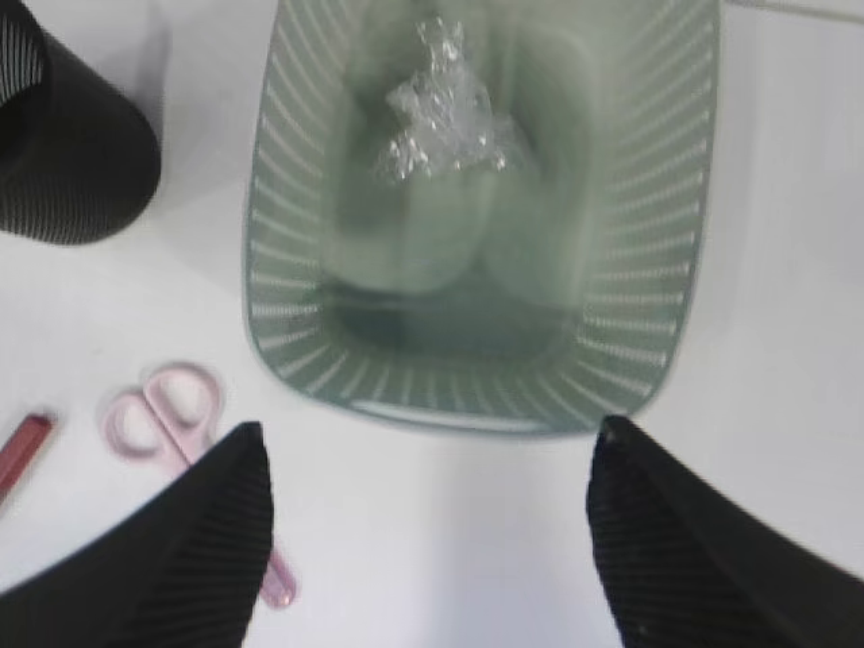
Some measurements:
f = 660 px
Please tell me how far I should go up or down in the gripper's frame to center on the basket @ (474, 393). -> Down by 6.9 centimeters.
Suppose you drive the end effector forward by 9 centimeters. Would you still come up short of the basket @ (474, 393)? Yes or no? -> Yes.
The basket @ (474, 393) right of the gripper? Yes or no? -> Yes.
